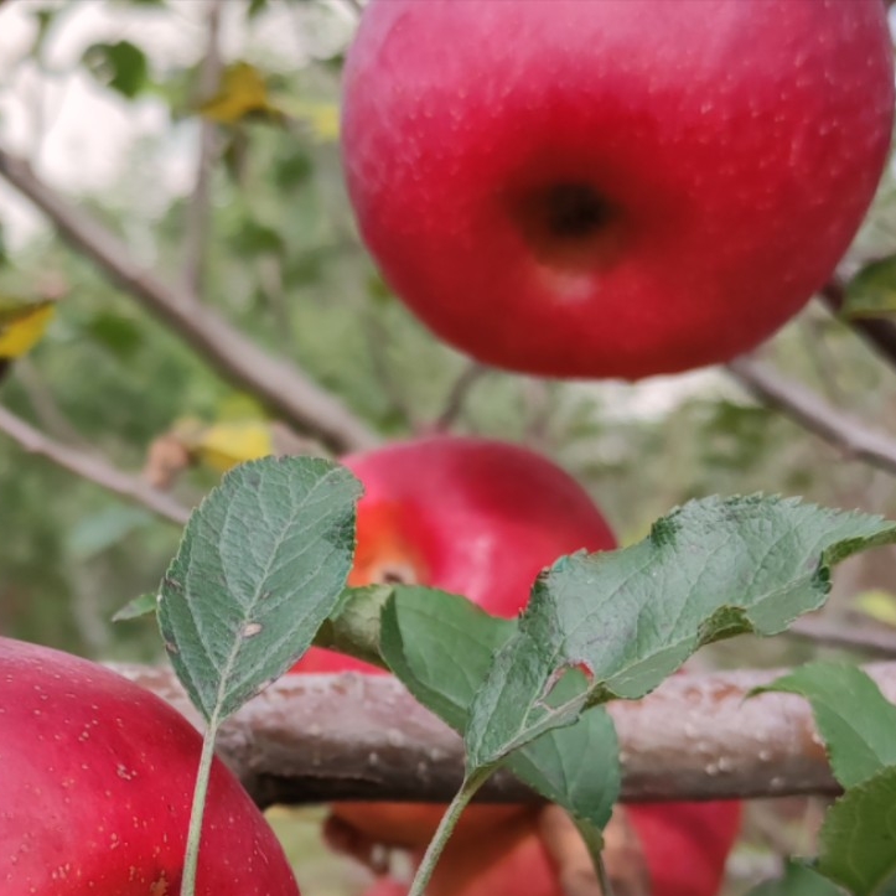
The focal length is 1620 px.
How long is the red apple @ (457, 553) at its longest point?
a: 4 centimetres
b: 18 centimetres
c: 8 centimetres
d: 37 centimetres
c
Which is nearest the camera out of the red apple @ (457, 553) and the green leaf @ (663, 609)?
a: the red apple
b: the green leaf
b
